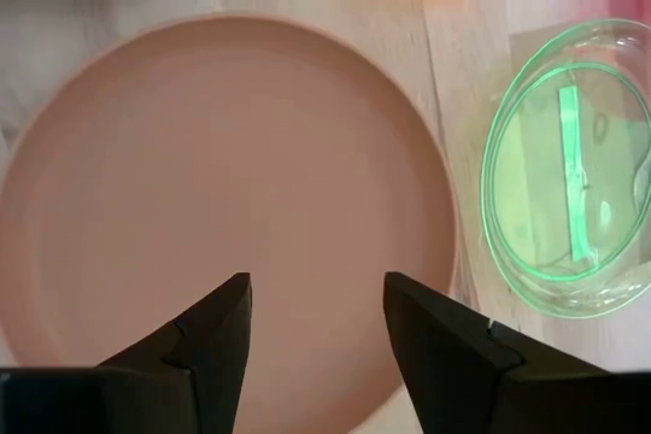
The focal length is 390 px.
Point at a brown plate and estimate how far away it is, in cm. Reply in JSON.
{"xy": [217, 181], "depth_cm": 15.9}
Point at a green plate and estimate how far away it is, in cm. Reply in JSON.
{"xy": [579, 169], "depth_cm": 21.5}
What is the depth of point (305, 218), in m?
0.172
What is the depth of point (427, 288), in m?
0.094
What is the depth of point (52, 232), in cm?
14.4
